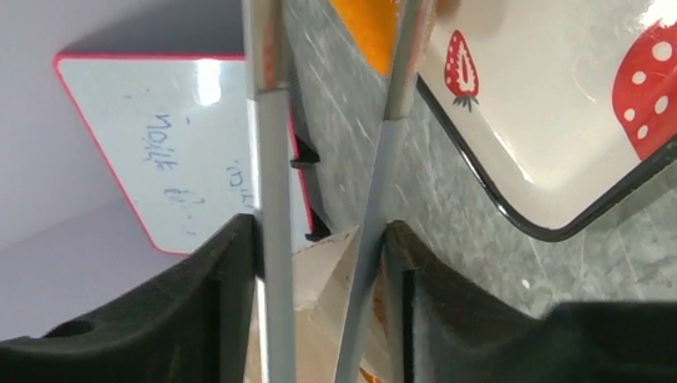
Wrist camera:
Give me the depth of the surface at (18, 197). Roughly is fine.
In camera coordinates, the surface at (18, 197) has a depth of 34 inches.

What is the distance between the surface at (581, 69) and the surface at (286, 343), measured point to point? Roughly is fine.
Between the surface at (581, 69) and the surface at (286, 343), the distance is 6 inches.

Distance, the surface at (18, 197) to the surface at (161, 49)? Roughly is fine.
The real-world distance between the surface at (18, 197) and the surface at (161, 49) is approximately 15 inches.

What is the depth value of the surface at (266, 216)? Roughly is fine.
From the viewpoint of this photo, the surface at (266, 216) is 5 inches away.

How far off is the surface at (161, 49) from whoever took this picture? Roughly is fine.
In this image, the depth of the surface at (161, 49) is roughly 28 inches.

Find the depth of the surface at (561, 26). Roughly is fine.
The distance from the camera to the surface at (561, 26) is 8 inches.

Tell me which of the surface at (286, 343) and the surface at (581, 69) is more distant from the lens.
Of the surface at (286, 343) and the surface at (581, 69), the one farther from the camera is the surface at (581, 69).

